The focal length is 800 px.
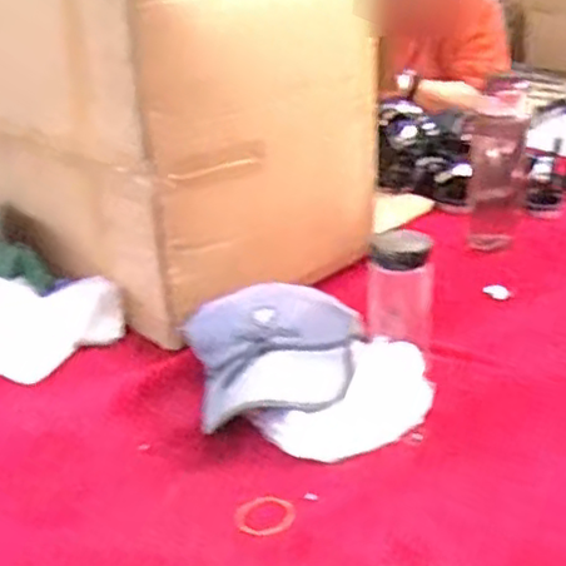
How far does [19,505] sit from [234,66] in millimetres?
522

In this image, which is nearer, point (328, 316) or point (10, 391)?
point (328, 316)

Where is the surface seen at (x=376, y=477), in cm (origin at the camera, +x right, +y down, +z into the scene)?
(9.1, 19.0, 78.0)

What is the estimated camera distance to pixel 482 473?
784 mm

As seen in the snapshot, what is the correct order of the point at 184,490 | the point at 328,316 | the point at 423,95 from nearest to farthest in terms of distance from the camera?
1. the point at 184,490
2. the point at 328,316
3. the point at 423,95

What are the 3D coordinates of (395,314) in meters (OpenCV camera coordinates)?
(0.126, 0.036, 0.902)

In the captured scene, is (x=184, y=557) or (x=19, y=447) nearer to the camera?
(x=184, y=557)

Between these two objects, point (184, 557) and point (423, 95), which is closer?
point (184, 557)

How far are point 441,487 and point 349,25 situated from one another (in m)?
0.593

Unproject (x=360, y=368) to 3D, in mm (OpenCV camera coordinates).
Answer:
(83, 92, 862)

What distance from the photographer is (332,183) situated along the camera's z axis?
1.097 m

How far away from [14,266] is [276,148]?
0.411 m

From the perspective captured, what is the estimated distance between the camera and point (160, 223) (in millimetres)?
946

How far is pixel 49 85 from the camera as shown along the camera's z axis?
101.4cm

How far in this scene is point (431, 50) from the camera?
2168 millimetres

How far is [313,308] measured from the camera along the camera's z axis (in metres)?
0.855

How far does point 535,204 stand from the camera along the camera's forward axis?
1.381m

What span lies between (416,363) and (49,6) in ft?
1.937

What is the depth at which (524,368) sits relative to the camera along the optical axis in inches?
37.11

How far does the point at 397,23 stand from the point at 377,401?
1.497m

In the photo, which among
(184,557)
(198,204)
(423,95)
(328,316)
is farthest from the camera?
(423,95)

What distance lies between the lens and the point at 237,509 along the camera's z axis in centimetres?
74.6

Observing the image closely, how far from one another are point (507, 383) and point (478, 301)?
0.668ft
